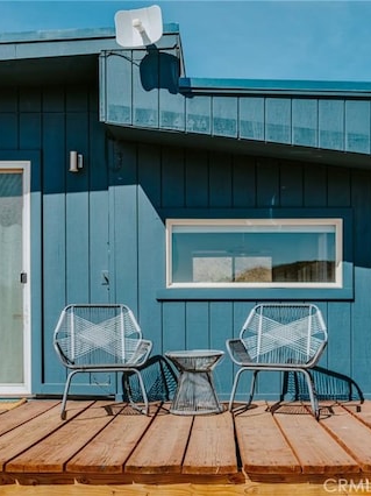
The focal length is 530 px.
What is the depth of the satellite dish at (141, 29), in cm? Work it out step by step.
Opposite edges: (114, 26), (163, 26)
Real span ~ 31.8 cm
Apparent span = 163 - 114 = 49 px
Distance = focal length * real span / apparent span = 530 * 31.8 / 49 = 344.0 cm
